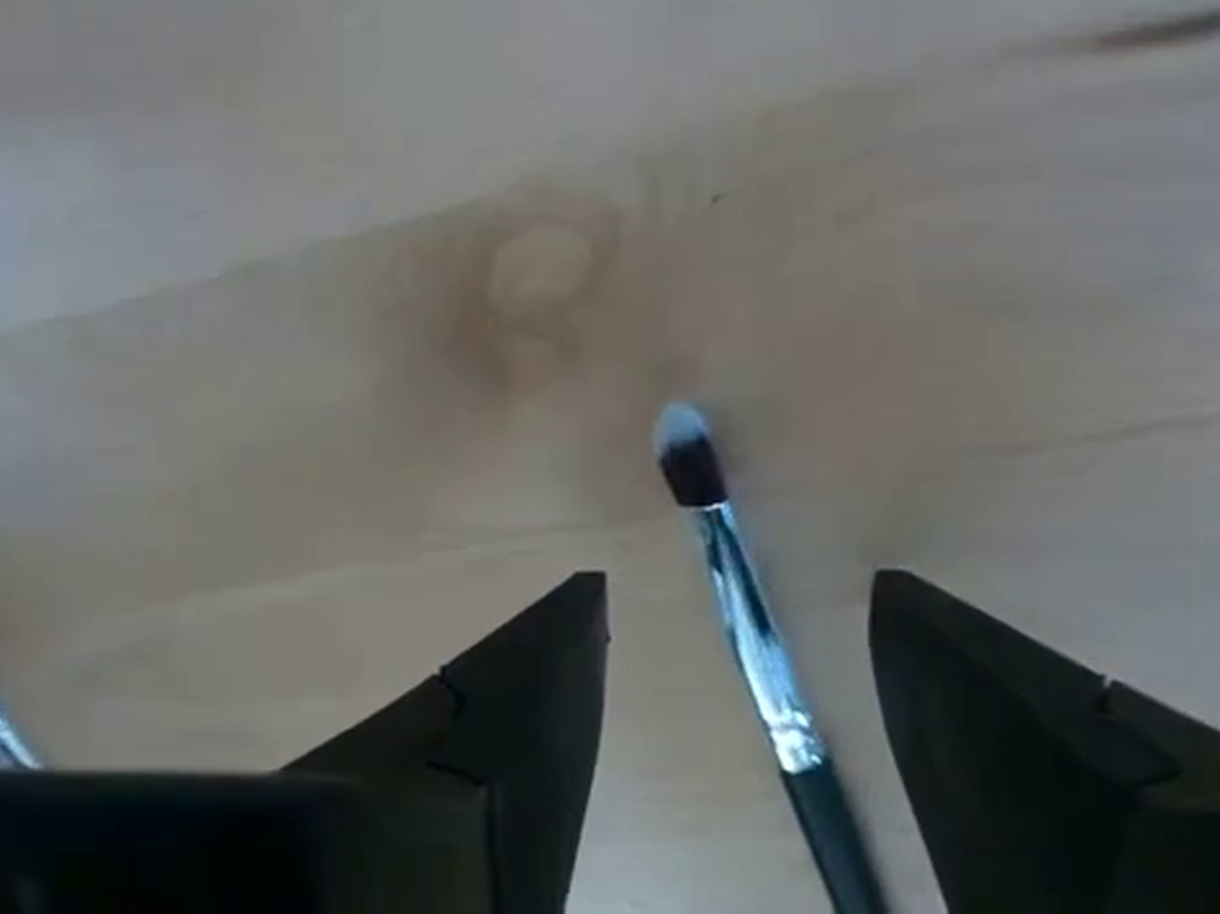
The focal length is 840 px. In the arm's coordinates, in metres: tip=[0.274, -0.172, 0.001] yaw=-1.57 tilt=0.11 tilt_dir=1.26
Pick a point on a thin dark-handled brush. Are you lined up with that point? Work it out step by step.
Thin dark-handled brush: pixel (738, 607)
Spot straight below the gripper: (715, 584)
Offset right in the image ≈ 0.003 m
Offset up in the image ≈ -0.004 m
Image right, in the arm's axes = (cos(yaw), sin(yaw)) = (cos(-1.57), sin(-1.57)) = (0.001, -1.000)
Image up, in the arm's axes = (-sin(yaw), cos(yaw)) = (1.000, 0.001)
Move = offset right × image right + offset up × image up = 0.003 × (0.001, -1.000) + (-0.004) × (1.000, 0.001) = (-0.004, -0.003) m
New position = tip + move = (0.274, -0.172) + (-0.004, -0.003) = (0.270, -0.175) m
Length of the move = √((-0.004)² + (-0.003)²) = 0.005 m
Lined up (within 0.02 m)? 0.005 < 0.02, so yes
